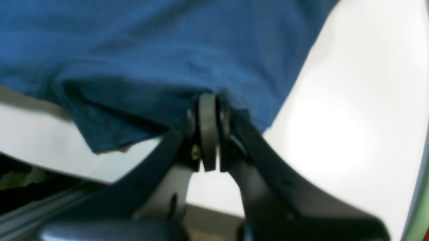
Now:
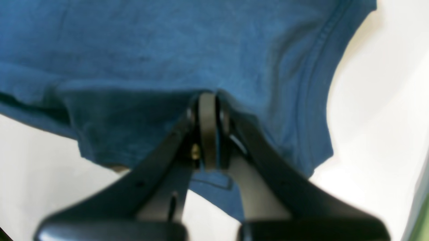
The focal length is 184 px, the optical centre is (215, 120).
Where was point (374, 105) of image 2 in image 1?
out of view
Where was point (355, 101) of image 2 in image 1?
out of view
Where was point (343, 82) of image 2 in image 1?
out of view
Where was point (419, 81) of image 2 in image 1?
out of view
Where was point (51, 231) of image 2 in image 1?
on the gripper
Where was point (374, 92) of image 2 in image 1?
out of view
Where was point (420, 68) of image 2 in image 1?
out of view
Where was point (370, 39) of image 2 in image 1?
out of view
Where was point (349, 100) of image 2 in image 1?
out of view
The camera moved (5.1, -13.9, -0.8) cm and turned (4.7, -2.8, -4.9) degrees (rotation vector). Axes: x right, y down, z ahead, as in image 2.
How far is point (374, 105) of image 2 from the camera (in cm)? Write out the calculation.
In image 1: out of view, so can't triangulate
Estimated depth ≈ 16.6 cm
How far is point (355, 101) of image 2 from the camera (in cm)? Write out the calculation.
In image 1: out of view, so can't triangulate
Estimated depth ≈ 16.9 cm
